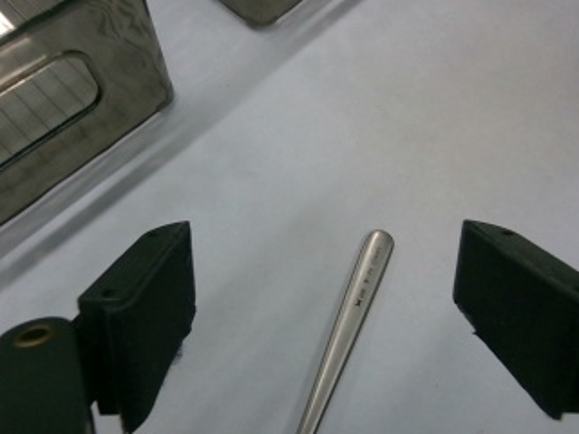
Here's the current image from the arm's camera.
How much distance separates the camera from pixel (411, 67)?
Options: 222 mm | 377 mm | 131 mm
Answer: 222 mm
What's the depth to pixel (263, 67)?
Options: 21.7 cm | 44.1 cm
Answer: 21.7 cm
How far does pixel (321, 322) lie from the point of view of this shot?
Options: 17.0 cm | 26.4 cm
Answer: 17.0 cm
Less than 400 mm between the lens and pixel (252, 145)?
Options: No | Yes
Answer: Yes
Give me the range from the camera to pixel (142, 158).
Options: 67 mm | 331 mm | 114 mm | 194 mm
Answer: 194 mm
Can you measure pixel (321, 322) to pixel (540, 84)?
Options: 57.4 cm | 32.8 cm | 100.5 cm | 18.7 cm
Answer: 18.7 cm
